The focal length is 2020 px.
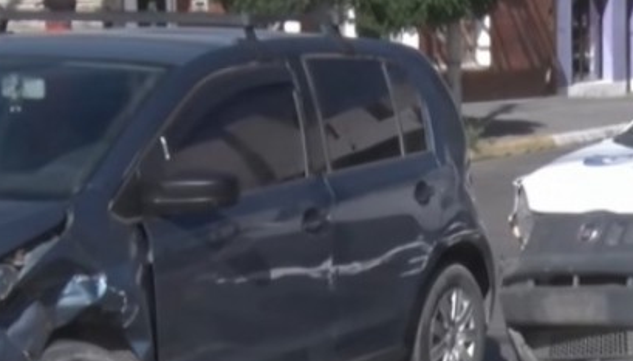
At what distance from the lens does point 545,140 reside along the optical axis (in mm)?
27783

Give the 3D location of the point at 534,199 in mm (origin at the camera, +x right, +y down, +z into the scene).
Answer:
(973, 83, 8963)

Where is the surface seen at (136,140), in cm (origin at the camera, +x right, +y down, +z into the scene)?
(-65, -15, 739)

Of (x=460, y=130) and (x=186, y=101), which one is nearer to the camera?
(x=186, y=101)

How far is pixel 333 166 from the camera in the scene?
8.45 metres

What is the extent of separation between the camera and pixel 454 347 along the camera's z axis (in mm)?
9339

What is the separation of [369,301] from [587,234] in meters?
0.99

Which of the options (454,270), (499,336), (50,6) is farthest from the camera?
(50,6)

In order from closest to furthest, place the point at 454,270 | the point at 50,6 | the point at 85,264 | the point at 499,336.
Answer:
the point at 85,264 → the point at 454,270 → the point at 499,336 → the point at 50,6

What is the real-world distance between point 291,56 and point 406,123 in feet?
2.96

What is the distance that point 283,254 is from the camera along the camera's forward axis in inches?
313

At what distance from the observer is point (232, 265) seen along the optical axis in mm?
7658

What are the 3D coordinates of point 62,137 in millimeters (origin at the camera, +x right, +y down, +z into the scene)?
(-934, -160, 7495)

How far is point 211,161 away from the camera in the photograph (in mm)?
7737

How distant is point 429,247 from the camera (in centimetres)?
899

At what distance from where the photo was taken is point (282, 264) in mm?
7941

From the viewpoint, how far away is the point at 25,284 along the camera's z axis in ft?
22.1

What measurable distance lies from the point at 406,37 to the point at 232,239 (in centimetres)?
2328

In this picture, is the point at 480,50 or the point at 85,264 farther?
the point at 480,50

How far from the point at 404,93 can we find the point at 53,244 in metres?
2.74

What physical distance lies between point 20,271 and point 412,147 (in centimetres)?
281

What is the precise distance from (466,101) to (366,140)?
2617 centimetres

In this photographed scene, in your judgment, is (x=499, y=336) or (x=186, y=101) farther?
(x=499, y=336)
